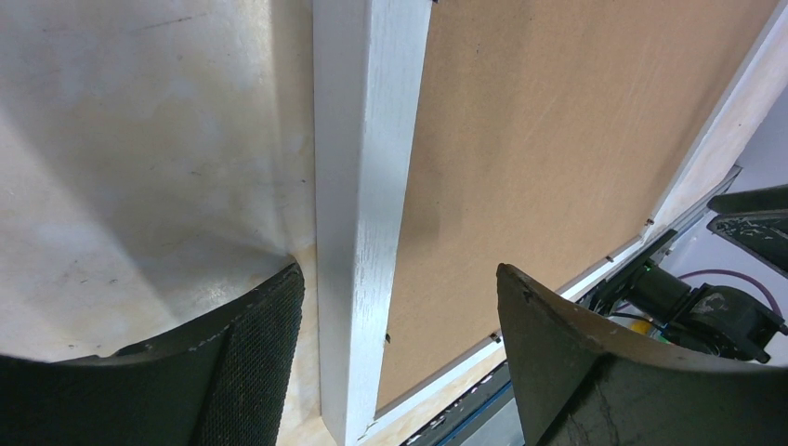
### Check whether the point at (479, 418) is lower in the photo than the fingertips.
Yes.

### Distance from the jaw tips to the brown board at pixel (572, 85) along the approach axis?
9.9cm.

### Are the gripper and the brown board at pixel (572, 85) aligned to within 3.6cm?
No.

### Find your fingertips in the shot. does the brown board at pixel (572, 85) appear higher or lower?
Higher.

